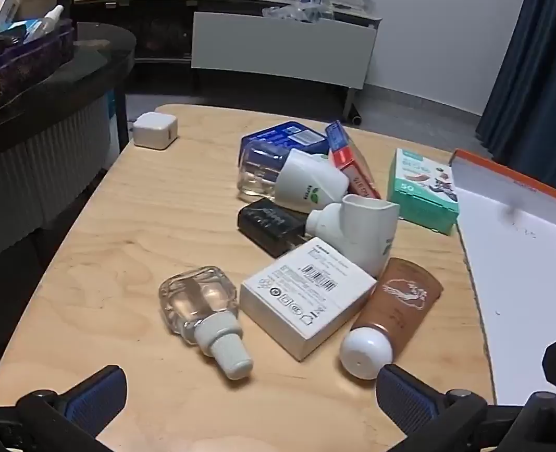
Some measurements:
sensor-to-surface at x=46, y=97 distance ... 36.7 centimeters.
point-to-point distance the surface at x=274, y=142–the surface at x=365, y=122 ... 126.2 centimeters.
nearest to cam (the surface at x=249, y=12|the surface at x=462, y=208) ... The surface at x=462, y=208.
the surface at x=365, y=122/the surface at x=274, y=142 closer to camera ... The surface at x=274, y=142.
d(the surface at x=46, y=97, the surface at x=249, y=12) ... 104.7 centimeters.
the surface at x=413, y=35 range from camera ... 156.4 centimeters.
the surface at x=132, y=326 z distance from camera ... 23.2 centimeters.
